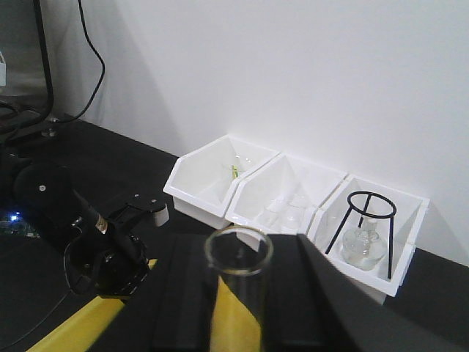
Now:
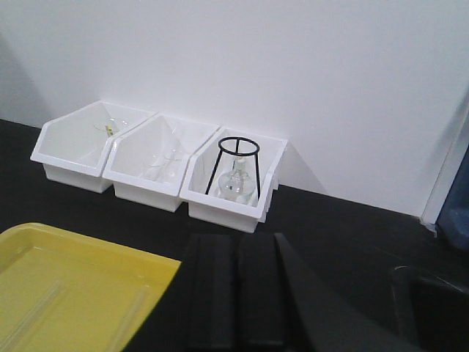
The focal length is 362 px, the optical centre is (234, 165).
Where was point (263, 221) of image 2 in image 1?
[393, 294]
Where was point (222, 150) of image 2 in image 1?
[352, 208]
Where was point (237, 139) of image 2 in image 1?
[369, 195]
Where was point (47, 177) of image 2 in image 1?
[175, 207]
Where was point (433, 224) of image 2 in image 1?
out of view
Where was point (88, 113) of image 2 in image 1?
[215, 148]
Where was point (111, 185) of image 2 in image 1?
[231, 224]
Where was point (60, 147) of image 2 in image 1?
[189, 180]
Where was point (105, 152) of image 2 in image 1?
[230, 194]
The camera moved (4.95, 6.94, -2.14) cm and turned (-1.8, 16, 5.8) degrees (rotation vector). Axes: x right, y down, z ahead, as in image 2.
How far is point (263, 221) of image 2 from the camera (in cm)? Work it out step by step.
Same point in image 1: (393, 294)
Lens distortion: small
Corrected for the turn = (393, 294) rotated by (1.8, -16, -5.8) degrees = (293, 261)
Parallax in y = 261 - 221 = 40 px
Pixels from centre = 261 - 165 = 96 px
Depth = (focal length * move down - pixels from centre * move ahead) / parallax = (362 * 6.94 - 96 * (-2.14)) / 40 = (2512.28 - (-205.44)) / 40 = 2717.72 / 40 = 67.9 cm
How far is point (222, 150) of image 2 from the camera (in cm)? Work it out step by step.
Same point in image 1: (352, 208)
Lens distortion: small
Corrected for the turn = (352, 208) rotated by (1.8, -16, -5.8) degrees = (250, 188)
Parallax in y = 188 - 150 = 38 px
Pixels from centre = 188 - 165 = 23 px
Depth = (focal length * move down - pixels from centre * move ahead) / parallax = (362 * 6.94 - 23 * (-2.14)) / 38 = (2512.28 - (-49.22)) / 38 = 2561.5 / 38 = 67.4 cm
